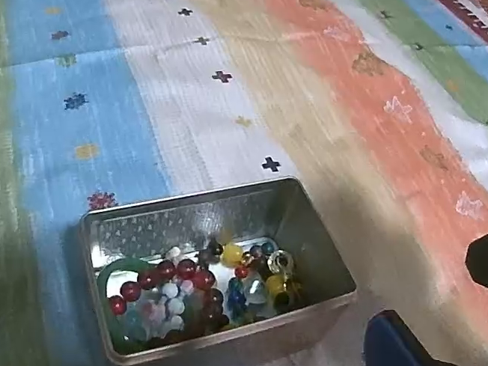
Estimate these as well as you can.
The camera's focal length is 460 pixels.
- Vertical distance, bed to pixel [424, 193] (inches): 0
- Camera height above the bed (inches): 11
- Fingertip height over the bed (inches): 6
